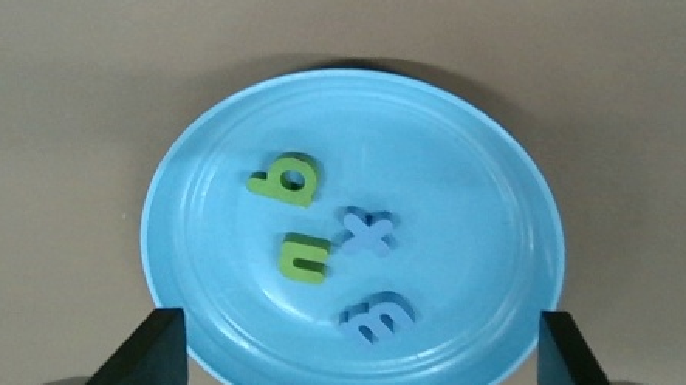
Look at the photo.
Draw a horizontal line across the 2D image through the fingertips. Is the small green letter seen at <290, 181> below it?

no

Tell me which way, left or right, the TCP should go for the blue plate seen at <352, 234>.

left

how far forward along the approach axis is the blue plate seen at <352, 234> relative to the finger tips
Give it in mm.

136 millimeters

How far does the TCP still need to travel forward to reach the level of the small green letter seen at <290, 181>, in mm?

127 millimeters

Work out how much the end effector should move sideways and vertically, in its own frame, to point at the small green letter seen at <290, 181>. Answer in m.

left by 0.043 meters and up by 0.021 meters

